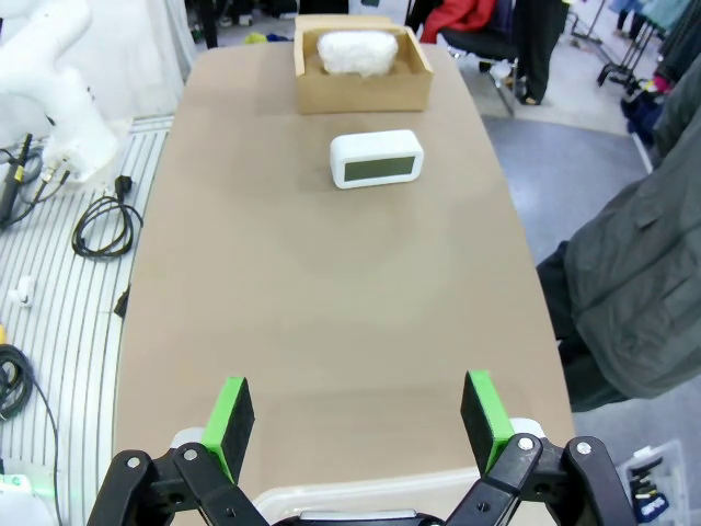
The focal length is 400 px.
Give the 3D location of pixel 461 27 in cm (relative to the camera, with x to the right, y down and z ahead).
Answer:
(60.0, -132.3, 184.0)

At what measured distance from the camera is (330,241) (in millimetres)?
566

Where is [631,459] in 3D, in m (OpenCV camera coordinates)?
(1.125, 0.758, 1.194)

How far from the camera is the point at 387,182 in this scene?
61.7 centimetres

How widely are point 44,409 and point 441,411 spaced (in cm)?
66.3

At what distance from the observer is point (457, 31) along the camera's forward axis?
5.971ft

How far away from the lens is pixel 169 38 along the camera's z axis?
1.635 m

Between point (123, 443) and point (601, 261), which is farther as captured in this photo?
point (601, 261)

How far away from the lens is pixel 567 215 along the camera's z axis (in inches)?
70.91

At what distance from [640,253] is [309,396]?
1.805 ft

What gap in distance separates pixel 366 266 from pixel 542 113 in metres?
2.249

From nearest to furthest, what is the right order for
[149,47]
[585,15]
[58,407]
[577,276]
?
[58,407], [577,276], [149,47], [585,15]

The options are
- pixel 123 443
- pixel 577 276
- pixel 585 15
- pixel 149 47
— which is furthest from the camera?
pixel 585 15

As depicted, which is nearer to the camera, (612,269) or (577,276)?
(612,269)

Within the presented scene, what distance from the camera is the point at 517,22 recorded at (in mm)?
1773

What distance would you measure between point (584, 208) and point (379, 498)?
1950 millimetres

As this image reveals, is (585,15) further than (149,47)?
Yes

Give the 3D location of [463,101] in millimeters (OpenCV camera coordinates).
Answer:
(230, -348, 749)

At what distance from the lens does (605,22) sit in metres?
3.207

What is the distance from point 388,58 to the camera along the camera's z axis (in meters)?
0.714

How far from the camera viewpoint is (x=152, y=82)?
1680 mm

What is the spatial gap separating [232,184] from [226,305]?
0.683 feet

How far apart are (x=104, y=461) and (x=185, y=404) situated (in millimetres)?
251
